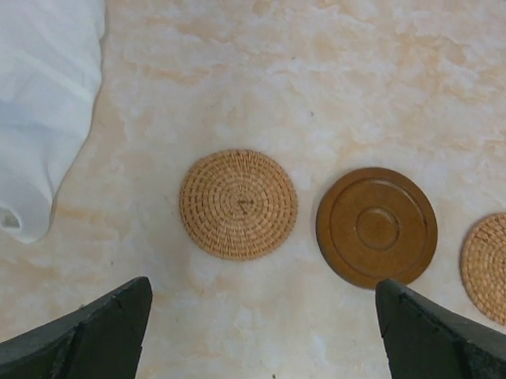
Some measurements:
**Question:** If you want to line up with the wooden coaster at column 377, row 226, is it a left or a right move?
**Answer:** right

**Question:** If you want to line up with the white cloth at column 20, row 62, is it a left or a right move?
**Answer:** left

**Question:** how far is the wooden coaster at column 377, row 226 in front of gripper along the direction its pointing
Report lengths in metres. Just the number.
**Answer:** 0.148

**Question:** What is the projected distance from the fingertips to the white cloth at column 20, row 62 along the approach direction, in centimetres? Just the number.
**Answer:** 21.9

